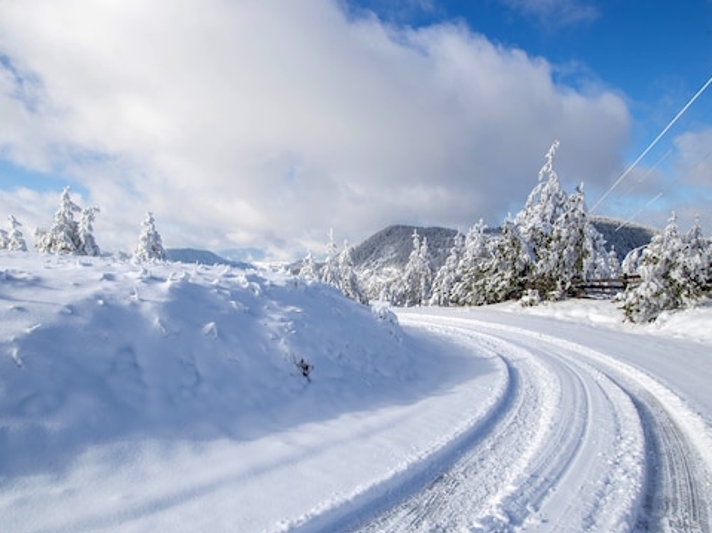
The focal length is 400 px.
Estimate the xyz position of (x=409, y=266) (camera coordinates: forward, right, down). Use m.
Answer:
(54.72, 7.08, 0.14)

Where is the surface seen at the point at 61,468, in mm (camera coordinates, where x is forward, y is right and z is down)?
(3753, -3022, 2078)

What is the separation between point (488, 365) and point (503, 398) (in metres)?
2.72

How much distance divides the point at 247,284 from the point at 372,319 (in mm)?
3461

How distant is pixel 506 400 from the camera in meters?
7.16

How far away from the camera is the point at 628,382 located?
855cm

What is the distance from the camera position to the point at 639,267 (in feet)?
55.9

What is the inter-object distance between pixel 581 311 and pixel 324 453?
61.6 ft

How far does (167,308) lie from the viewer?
664cm

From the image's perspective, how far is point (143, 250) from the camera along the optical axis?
1068 inches

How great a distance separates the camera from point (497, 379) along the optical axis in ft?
27.9

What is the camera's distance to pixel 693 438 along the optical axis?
5673 millimetres

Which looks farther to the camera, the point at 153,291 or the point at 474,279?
the point at 474,279

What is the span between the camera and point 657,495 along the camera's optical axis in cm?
421

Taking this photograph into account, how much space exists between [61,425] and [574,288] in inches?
962

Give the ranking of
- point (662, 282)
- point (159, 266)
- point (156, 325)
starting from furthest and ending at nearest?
1. point (662, 282)
2. point (159, 266)
3. point (156, 325)

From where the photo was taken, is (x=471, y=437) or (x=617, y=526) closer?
(x=617, y=526)

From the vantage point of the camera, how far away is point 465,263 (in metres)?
36.5

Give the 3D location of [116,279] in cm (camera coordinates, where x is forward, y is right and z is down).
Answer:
(710, -451, 26)

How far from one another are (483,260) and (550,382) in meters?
24.5

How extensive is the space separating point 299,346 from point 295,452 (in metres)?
2.92

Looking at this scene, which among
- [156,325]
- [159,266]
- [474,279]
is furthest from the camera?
[474,279]

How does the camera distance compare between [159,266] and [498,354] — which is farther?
[498,354]
